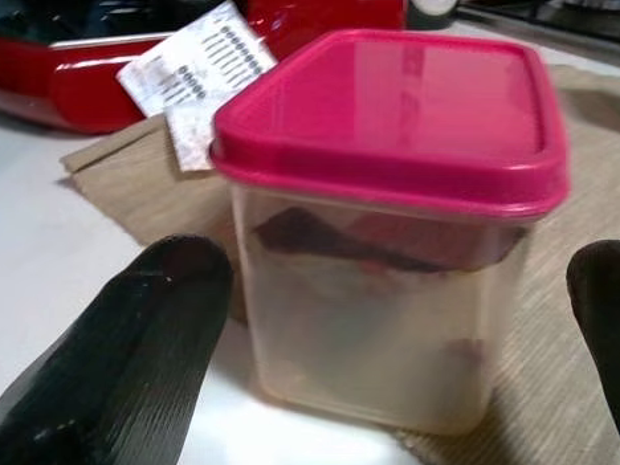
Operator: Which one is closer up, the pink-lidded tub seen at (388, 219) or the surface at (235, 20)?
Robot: The pink-lidded tub seen at (388, 219)
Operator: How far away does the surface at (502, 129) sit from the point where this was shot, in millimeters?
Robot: 98 mm
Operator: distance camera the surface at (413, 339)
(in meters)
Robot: 0.107 m
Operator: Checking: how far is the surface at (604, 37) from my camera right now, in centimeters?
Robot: 41.3 cm
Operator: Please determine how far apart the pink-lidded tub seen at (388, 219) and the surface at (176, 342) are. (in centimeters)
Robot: 4.0 cm
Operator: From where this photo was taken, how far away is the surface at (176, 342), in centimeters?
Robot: 7.7 cm
